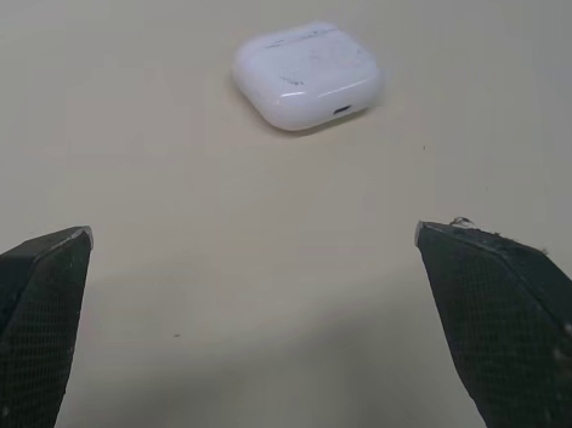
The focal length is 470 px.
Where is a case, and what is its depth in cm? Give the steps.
Position in the image: (307, 74)
Edge pixels: (243, 94), (374, 57)
Span in the image = sqrt((374 - 243)^2 + (94 - 57)^2) = 136 px
Actual span: about 5.4 cm
Distance = focal length * actual span / span in the image = 470 * 5.4 / 136 = 18.7 cm
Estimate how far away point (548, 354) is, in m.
0.062
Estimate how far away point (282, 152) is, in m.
0.170
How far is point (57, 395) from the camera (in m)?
0.079
